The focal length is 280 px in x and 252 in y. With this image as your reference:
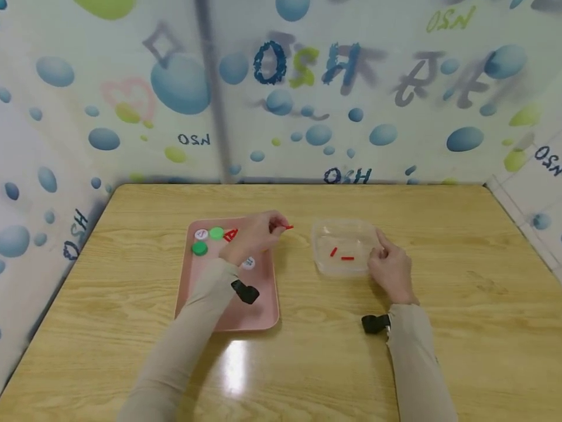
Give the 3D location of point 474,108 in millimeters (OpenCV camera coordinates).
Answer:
(401, -238, 624)

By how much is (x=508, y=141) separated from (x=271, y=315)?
0.664 m

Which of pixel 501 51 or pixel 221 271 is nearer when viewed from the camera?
pixel 221 271

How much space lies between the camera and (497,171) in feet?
2.443

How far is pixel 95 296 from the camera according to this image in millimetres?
528

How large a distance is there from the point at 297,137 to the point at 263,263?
0.338m

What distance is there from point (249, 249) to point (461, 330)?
1.324ft

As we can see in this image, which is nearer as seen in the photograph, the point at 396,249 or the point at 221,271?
the point at 221,271

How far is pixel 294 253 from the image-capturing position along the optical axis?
616mm

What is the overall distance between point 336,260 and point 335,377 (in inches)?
9.23

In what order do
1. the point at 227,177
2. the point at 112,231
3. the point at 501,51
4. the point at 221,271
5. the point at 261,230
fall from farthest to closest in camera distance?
the point at 227,177 → the point at 112,231 → the point at 501,51 → the point at 261,230 → the point at 221,271

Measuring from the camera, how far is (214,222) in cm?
63.7

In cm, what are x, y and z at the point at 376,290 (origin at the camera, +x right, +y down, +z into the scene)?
(18.5, 17.3, 56.8)

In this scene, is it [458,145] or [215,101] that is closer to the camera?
[215,101]

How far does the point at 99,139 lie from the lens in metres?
0.619

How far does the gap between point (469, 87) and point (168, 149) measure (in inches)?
26.19

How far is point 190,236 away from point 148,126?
0.300 metres

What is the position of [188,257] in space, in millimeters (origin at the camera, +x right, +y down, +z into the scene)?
(-198, 111, 576)

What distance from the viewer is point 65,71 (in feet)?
1.575

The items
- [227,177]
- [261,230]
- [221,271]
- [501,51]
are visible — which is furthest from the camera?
[227,177]

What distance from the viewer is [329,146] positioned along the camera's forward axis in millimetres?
691

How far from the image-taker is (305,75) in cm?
55.7

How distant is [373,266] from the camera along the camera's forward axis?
52.5 cm
